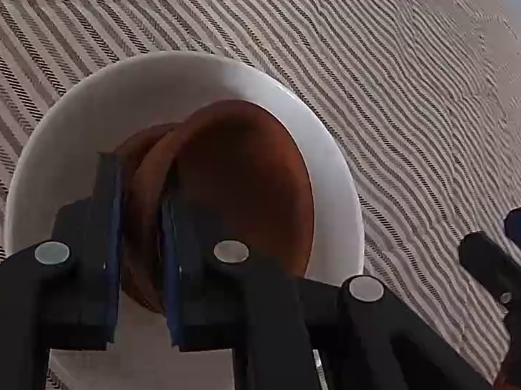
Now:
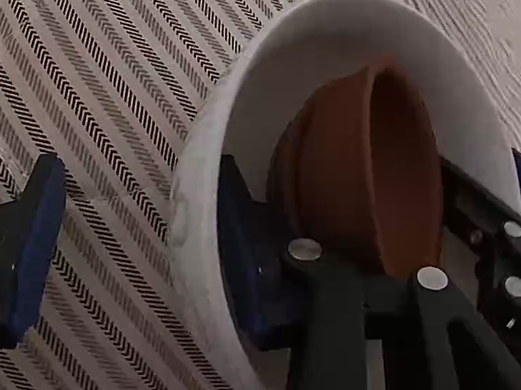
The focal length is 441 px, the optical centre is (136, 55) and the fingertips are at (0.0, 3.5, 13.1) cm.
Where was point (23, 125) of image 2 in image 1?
out of view
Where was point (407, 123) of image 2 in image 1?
[248, 155]
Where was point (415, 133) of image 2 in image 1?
[259, 164]
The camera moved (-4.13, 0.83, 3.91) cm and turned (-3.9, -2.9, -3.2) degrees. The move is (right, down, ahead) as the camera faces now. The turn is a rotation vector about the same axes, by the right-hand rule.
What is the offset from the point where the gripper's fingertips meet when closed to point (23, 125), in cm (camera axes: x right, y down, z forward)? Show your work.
Match in image 1: out of view, so can't triangulate
Depth by eye ≈ 13.1 cm
Right of the camera = (x - centre x) × depth / focal length = (23 - 136) × 13.1 / 441 = -3.4 cm
Down from the camera = (y - centre y) × depth / focal length = (125 - 55) × 13.1 / 441 = 2.1 cm
Offset = (right, down, depth) - fingertips = (-3.4, 2.1, 13.1) - (0.0, 3.5, 13.1) = (-3.4, -1.4, 0.0) cm
Between the fingers? maybe
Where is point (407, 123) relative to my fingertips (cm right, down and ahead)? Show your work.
Match in image 1: (248, 155)
Lens distortion: too large to triangulate
Depth by eye ≈ 11.8 cm
Right of the camera ≈ 8.5 cm
Down from the camera ≈ 2.1 cm
Offset = (right, down, depth) - fingertips = (8.5, 2.1, 11.8) - (0.0, 3.5, 13.1) = (8.5, -1.4, -1.3) cm
Between the fingers? no
